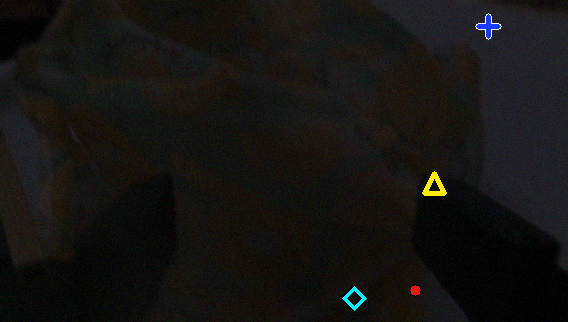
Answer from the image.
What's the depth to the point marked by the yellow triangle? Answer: 3.7in.
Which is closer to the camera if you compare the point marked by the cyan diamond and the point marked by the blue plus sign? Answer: It's the point marked by the cyan diamond.
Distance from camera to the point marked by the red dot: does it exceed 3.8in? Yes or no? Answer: Yes
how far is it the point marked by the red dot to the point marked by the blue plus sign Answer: Straight line: 13.3in.
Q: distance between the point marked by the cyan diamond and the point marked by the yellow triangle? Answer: approx 3.3in
